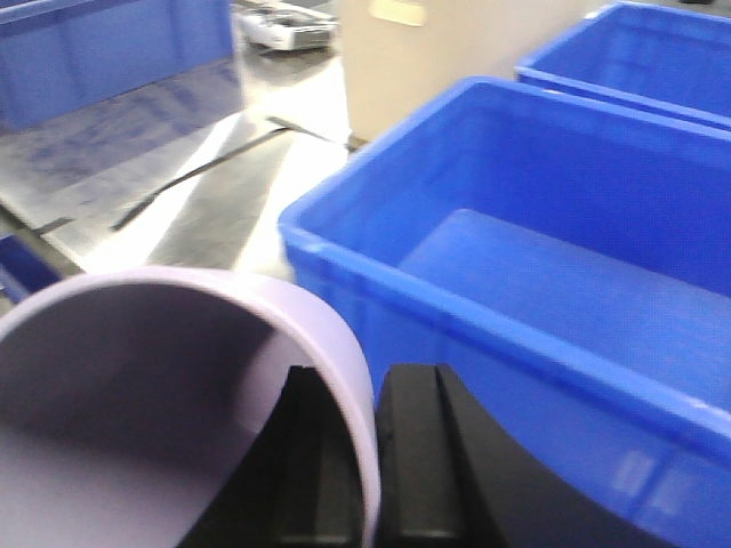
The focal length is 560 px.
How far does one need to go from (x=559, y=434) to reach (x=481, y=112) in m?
0.354

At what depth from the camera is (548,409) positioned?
1.045 ft

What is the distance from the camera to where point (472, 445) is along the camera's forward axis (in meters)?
0.087

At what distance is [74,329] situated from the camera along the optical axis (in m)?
0.120

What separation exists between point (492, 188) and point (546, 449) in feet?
1.120

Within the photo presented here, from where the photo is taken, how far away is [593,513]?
73mm

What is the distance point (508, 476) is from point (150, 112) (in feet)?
3.004

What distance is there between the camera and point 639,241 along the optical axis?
1.826ft

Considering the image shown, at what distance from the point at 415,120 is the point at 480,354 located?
25.1 centimetres

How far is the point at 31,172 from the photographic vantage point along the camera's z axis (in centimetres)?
71.9

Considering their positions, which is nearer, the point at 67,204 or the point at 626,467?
the point at 626,467

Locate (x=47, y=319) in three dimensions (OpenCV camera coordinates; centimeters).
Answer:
(-6.1, 1.2, 11.0)

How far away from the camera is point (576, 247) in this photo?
0.597 m

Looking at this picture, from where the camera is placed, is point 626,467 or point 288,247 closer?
point 626,467

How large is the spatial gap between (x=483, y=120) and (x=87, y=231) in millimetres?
446

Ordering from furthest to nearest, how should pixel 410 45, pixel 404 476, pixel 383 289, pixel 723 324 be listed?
1. pixel 410 45
2. pixel 723 324
3. pixel 383 289
4. pixel 404 476

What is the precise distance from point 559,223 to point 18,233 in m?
0.583

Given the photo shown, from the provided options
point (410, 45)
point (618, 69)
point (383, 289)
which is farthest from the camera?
point (618, 69)

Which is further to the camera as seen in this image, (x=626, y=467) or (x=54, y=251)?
(x=54, y=251)

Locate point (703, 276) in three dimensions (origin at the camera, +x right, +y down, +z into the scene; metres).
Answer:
(0.321, 0.021, 0.539)

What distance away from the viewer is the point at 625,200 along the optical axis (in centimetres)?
54.1

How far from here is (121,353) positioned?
0.141 m

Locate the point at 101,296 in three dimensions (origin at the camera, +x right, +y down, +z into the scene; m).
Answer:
(-0.055, 0.009, 0.119)
